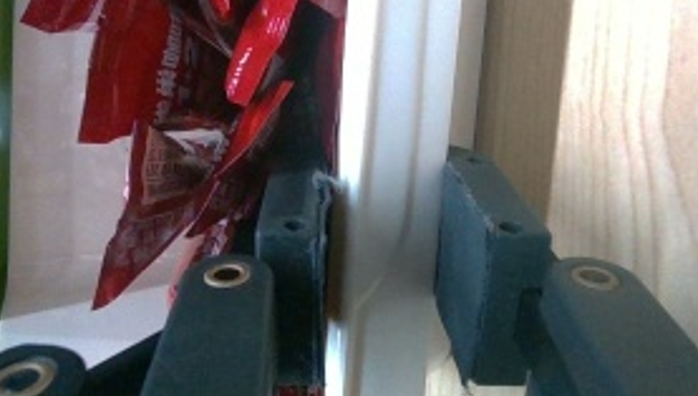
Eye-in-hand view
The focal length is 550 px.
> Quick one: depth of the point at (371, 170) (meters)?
Around 0.085 m.
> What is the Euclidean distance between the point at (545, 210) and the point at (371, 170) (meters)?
Around 0.058 m.
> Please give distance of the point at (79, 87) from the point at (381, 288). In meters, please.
Around 0.142 m.
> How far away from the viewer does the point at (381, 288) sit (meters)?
Around 0.087 m.
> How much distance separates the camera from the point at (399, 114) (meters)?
Around 0.085 m.
